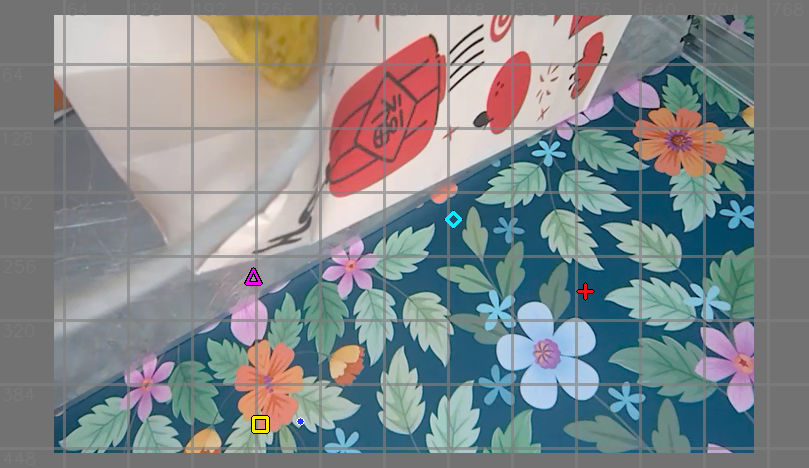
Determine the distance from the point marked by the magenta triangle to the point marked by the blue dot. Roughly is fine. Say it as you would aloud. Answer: One hundred thirty-six millimetres
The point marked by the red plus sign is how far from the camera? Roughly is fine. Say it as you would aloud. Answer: Five hundred nine millimetres
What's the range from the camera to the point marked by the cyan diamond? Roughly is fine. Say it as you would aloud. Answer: Five hundred sixty millimetres
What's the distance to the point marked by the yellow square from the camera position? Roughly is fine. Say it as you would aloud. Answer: Four hundred ninety-six millimetres
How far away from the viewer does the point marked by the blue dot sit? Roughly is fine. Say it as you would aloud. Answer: Four hundred ninety-three millimetres
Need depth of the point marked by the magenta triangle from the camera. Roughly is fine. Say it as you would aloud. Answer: Four hundred ninety-eight millimetres
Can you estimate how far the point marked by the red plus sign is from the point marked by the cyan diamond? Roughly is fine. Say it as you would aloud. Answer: One hundred forty-four millimetres
